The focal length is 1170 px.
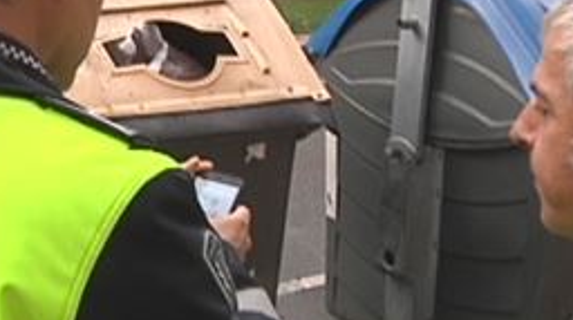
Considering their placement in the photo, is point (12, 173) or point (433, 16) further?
point (433, 16)

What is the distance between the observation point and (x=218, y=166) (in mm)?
3565

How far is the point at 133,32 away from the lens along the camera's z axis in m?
3.64

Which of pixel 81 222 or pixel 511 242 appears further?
pixel 511 242

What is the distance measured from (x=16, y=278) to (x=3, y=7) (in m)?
0.35

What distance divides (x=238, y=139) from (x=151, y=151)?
7.33 ft

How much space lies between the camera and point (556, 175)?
1326 mm

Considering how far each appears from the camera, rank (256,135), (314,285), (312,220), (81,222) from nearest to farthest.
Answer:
(81,222)
(256,135)
(314,285)
(312,220)

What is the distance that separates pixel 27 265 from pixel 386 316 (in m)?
3.51

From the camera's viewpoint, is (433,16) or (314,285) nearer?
(433,16)

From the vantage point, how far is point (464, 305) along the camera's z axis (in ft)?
14.0

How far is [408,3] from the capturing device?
14.2 feet

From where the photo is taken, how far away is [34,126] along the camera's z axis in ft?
4.31

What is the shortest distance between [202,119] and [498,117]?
1093 mm

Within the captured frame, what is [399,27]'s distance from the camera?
4390 mm

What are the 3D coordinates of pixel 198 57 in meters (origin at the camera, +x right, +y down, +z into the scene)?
(-0.29, -0.34, 3.93)

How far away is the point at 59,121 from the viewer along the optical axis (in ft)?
4.36

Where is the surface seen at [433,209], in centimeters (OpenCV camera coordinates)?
(53, 18, 424)

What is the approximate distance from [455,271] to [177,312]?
3.09m

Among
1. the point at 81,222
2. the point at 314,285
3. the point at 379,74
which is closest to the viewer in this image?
the point at 81,222

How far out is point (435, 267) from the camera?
14.1 ft

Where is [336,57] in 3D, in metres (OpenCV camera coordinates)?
(0.21, -0.42, 4.81)

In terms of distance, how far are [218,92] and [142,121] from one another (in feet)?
0.98
